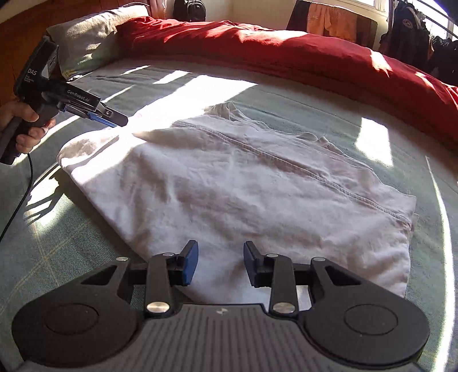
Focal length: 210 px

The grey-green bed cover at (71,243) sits 18.7 cm from the camera.
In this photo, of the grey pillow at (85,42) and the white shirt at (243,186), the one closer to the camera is the white shirt.
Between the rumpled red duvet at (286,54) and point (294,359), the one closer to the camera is point (294,359).
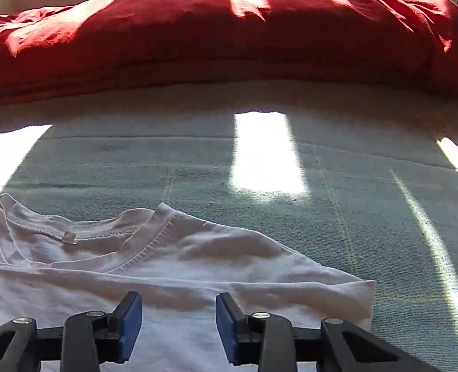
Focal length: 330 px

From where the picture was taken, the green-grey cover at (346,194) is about 31.5 cm away.
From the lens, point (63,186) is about 32.6 cm away.
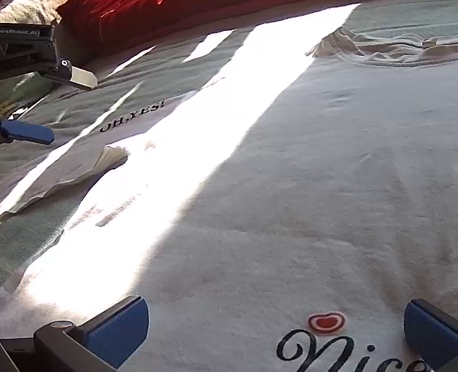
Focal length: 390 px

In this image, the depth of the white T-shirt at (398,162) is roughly 20.0 cm.
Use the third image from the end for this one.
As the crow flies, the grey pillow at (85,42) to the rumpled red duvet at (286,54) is 98.8 cm.
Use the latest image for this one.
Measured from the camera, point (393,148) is 21.2 cm away.
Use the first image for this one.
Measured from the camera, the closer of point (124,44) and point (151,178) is point (151,178).
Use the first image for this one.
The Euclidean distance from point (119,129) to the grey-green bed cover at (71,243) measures 22.1 cm.
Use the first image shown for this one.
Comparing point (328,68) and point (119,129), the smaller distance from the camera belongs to point (119,129).
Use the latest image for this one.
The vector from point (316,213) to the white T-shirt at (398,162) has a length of 5.4 cm.
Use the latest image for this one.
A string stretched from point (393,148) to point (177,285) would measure 14.1 cm.
